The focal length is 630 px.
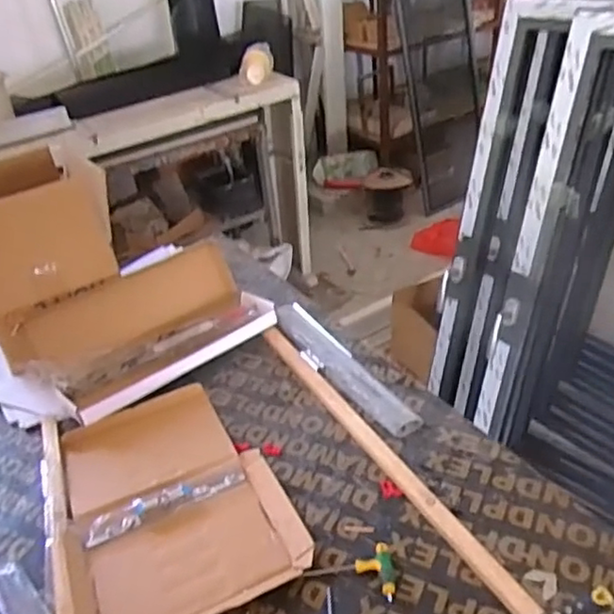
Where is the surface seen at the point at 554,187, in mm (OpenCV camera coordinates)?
(559, -268, 1443)

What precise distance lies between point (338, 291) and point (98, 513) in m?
1.997

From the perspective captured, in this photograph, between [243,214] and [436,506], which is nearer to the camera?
[436,506]

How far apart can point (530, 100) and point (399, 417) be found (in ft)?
3.354

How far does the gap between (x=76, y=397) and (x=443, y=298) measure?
105.3 cm

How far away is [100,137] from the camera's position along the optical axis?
2.046m

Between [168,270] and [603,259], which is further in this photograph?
[603,259]

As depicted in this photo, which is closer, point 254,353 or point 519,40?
point 254,353

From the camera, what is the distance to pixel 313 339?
1193 mm

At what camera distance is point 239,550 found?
0.838m

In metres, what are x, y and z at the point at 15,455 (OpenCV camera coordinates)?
(-0.502, 0.256, 1.076)

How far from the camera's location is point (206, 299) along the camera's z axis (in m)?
1.306

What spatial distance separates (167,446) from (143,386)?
0.544ft

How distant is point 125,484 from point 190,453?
0.109 m

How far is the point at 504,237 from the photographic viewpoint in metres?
1.788

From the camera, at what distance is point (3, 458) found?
107.9cm

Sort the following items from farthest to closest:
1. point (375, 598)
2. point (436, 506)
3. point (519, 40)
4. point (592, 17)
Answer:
point (519, 40) > point (592, 17) > point (436, 506) > point (375, 598)

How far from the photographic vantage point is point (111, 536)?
884mm

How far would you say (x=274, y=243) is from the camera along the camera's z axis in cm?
271.0

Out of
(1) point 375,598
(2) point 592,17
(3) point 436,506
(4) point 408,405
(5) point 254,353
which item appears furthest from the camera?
(2) point 592,17

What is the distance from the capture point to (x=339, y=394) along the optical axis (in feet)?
3.540

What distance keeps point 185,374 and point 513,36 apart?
1.092 m

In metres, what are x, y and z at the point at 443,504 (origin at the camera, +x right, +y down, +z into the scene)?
(0.189, 0.275, 0.866)
